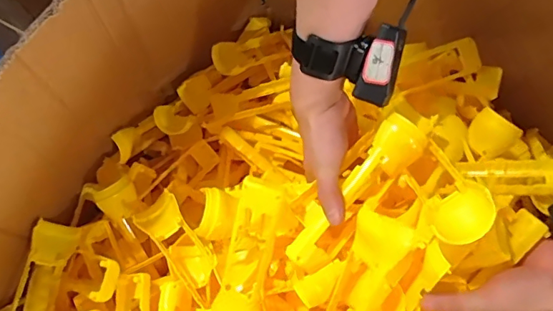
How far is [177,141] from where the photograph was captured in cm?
65.8

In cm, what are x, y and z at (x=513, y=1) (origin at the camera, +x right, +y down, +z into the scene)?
(24.5, -15.9, 47.8)

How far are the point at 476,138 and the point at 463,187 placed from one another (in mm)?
153

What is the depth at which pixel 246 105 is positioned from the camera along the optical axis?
2.135ft

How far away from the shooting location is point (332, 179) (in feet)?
1.381

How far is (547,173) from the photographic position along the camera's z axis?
0.445 m

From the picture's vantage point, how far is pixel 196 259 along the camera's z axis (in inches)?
21.58

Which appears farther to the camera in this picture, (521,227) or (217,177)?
(217,177)

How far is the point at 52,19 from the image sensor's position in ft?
1.279

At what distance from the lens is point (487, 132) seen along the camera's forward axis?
0.509 meters

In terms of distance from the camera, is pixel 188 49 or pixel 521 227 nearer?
pixel 521 227

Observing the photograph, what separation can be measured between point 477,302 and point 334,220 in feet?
0.456

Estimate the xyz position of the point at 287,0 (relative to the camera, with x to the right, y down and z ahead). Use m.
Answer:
(0.016, -0.218, 0.644)

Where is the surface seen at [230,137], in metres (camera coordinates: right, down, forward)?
(-0.060, -0.023, 0.608)

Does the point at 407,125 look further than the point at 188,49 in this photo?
No

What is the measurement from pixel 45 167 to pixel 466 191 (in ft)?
1.379

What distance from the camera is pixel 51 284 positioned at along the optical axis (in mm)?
528

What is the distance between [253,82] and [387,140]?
345 mm

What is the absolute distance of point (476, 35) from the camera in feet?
1.749

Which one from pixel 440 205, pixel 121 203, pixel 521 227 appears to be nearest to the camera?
pixel 440 205

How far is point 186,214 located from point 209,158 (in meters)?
0.085

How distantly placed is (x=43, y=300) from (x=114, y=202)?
125 millimetres

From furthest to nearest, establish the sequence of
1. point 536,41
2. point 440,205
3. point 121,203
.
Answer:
point 121,203 → point 536,41 → point 440,205
